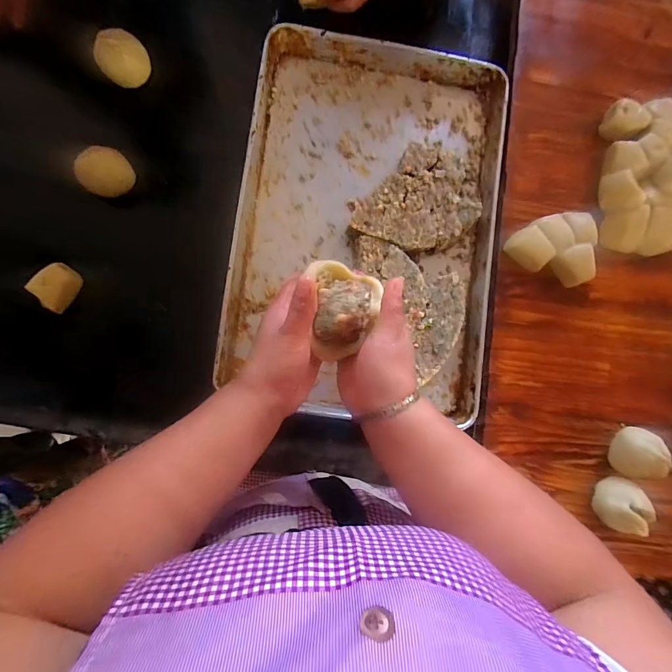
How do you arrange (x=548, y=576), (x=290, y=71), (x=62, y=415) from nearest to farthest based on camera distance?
(x=548, y=576) < (x=62, y=415) < (x=290, y=71)

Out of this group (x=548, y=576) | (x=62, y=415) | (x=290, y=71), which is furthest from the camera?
(x=290, y=71)

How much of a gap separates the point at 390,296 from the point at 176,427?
0.210 metres

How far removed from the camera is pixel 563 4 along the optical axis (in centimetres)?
67.4

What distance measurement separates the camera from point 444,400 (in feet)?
2.048

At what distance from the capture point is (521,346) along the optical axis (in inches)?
23.97

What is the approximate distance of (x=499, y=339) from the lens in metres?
0.602

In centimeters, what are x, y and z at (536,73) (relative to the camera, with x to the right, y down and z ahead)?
(34.8, -45.6, 66.0)

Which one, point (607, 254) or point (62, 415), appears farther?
point (607, 254)

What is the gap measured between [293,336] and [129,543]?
0.182m

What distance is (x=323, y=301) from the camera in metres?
0.352

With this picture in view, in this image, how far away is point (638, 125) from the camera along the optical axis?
624 mm

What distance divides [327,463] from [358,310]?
351 mm

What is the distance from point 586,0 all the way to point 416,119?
385 mm

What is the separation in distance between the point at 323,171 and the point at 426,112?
207 millimetres

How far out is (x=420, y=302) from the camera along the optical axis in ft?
1.929

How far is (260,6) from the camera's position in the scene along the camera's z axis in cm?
69.8

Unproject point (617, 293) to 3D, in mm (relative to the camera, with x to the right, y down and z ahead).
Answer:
(477, -72, 643)

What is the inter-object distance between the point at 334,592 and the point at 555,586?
0.545 feet

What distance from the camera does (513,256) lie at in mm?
604

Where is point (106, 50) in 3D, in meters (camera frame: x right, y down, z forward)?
(-0.345, -0.429, 0.572)

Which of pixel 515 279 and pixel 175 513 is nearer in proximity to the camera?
pixel 175 513

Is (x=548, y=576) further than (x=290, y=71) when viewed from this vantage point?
No
